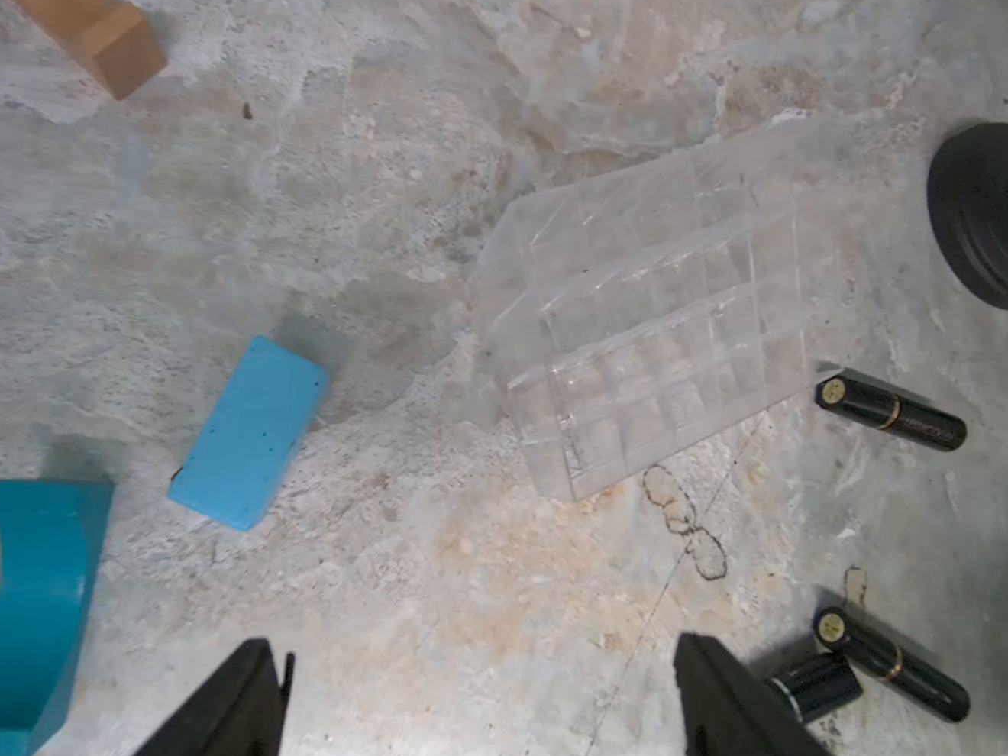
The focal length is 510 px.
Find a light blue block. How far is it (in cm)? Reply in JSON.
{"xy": [231, 475], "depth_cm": 16.8}
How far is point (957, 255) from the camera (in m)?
0.31
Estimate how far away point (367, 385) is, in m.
0.21
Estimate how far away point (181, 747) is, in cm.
6.6
